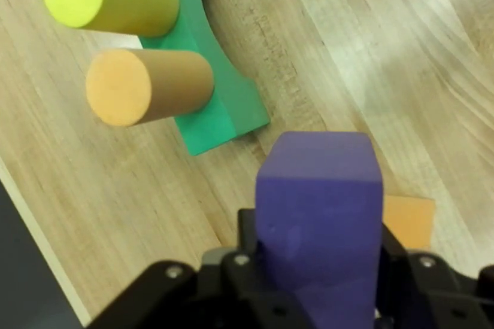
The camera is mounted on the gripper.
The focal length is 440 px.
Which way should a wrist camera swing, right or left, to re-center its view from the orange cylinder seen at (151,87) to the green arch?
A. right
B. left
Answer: A.
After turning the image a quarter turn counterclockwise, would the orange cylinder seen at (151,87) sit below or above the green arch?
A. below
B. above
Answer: A.
